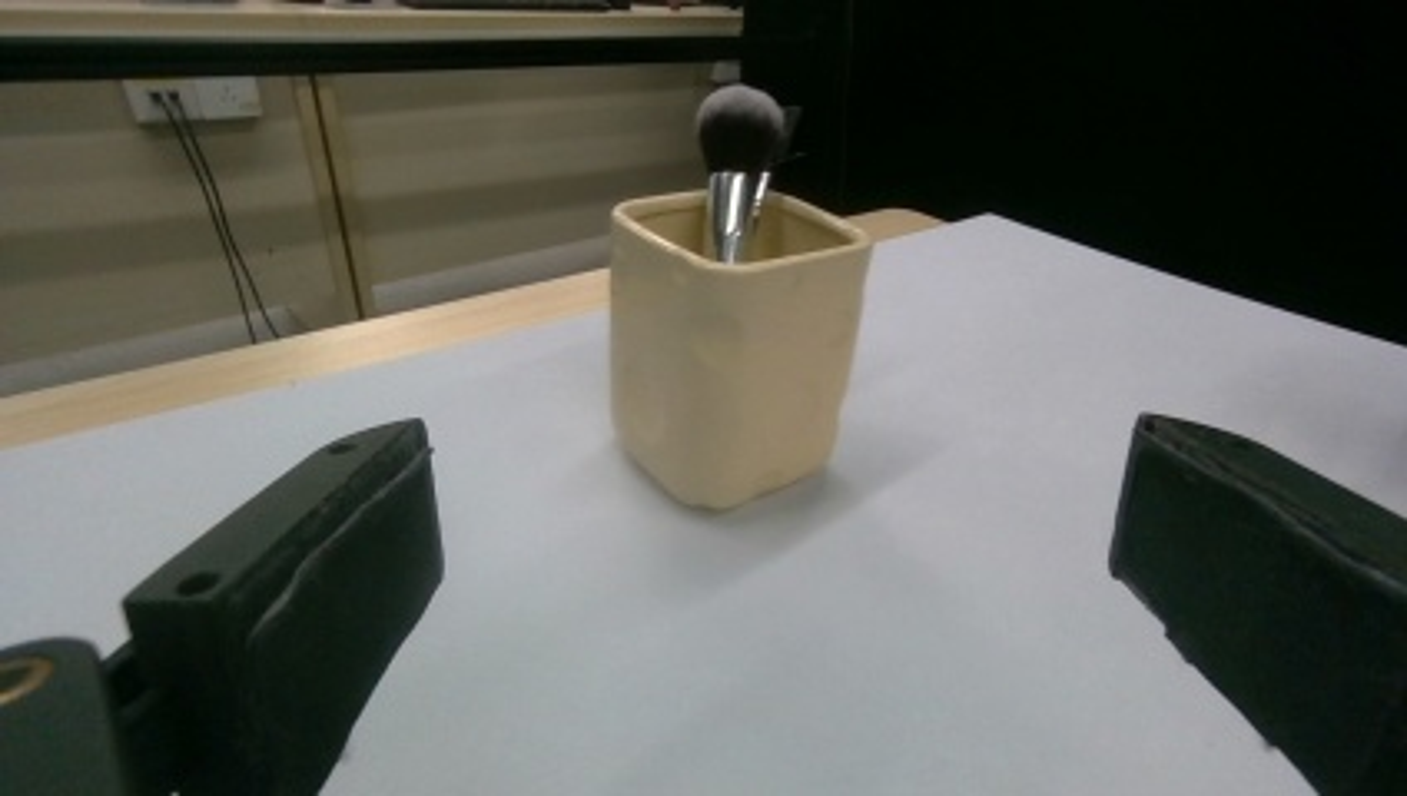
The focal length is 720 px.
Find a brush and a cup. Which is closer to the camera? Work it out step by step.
Brush: pixel (735, 157), depth ~ 29.0 cm
Cup: pixel (738, 343), depth ~ 24.6 cm
Depths: 24.6 < 29.0
Closer to the camera: cup
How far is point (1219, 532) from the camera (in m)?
0.076
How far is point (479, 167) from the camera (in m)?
1.476
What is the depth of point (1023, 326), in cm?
47.0
